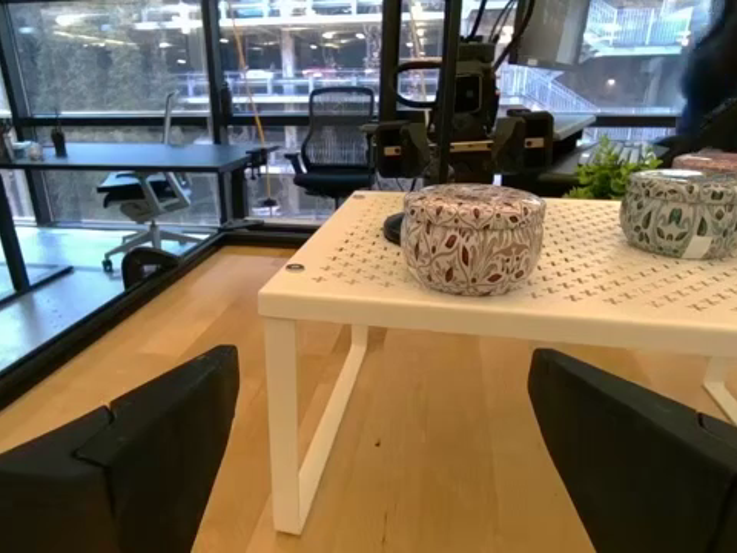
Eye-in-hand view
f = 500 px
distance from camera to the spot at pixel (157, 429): 7 cm
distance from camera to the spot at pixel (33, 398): 40 cm
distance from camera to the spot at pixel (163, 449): 7 cm
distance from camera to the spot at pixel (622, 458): 8 cm
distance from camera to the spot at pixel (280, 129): 338 cm
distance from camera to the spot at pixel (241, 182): 235 cm
